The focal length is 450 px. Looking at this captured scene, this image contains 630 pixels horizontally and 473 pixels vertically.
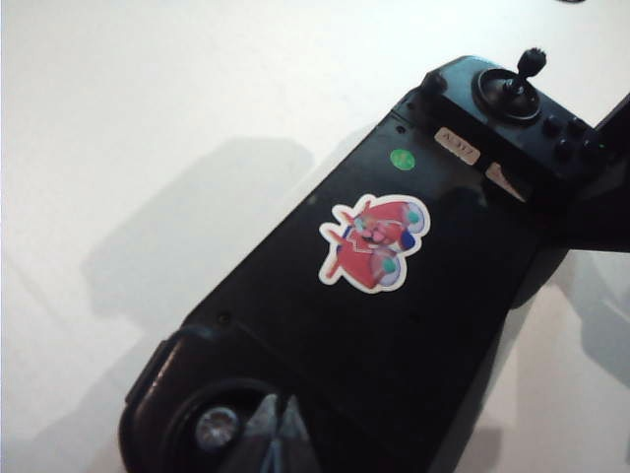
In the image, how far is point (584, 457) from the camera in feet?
0.577

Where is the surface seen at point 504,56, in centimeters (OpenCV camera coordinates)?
(11.2, -11.2, 27.8)

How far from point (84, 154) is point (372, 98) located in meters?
0.136

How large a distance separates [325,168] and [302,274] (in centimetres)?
7.3

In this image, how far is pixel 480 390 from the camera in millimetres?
175

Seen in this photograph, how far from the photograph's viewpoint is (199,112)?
19.3 centimetres

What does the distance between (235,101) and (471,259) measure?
12.2 centimetres

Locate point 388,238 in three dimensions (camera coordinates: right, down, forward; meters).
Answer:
(0.023, 0.000, 0.156)

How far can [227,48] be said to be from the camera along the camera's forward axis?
0.214 m

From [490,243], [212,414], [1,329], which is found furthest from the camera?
[490,243]

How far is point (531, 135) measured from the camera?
18.2 centimetres

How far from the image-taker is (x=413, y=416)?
128 millimetres

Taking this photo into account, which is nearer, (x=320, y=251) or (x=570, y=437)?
(x=320, y=251)

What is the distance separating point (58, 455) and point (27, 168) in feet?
0.320

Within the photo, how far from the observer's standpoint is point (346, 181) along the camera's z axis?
164 millimetres

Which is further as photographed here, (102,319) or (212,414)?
(102,319)

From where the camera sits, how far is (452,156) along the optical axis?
0.181 metres

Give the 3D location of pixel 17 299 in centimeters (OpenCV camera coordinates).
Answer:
(-9.7, 1.9, 14.2)

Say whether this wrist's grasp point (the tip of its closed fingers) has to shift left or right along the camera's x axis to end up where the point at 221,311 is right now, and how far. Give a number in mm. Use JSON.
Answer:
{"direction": "left", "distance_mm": 20}

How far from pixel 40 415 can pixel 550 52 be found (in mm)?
333

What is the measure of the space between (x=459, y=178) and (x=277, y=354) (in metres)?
0.101

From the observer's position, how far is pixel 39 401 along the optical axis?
0.435 feet

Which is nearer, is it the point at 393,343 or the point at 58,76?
the point at 393,343

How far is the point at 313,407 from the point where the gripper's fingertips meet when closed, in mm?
28

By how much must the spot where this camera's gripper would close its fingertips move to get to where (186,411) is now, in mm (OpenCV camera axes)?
(-24, 4, 13)

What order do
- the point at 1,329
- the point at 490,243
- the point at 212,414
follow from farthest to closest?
the point at 490,243, the point at 1,329, the point at 212,414

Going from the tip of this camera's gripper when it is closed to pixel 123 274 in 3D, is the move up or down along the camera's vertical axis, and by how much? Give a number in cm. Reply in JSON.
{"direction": "up", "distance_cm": 2.5}
